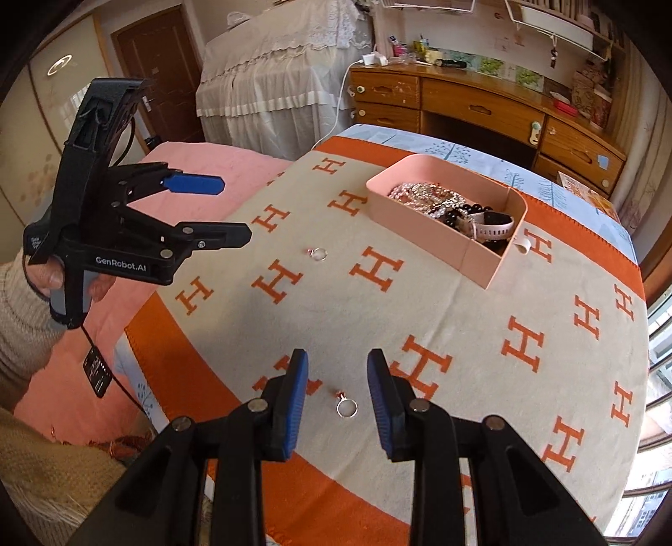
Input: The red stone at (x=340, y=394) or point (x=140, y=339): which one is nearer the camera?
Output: the red stone at (x=340, y=394)
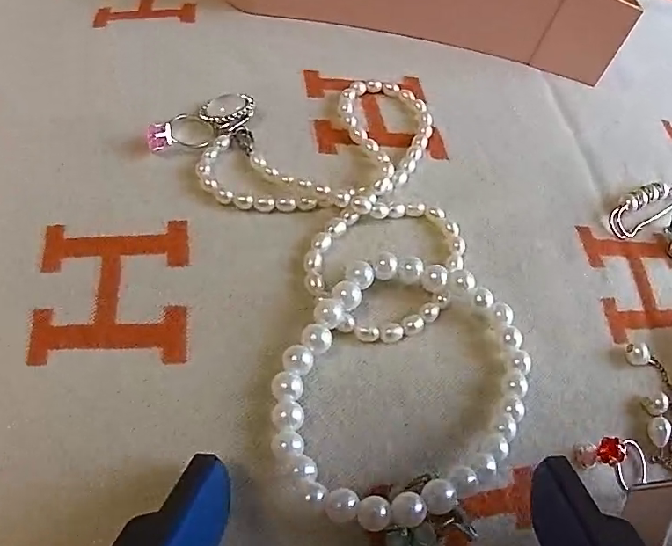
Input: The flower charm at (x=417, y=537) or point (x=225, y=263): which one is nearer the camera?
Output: the flower charm at (x=417, y=537)
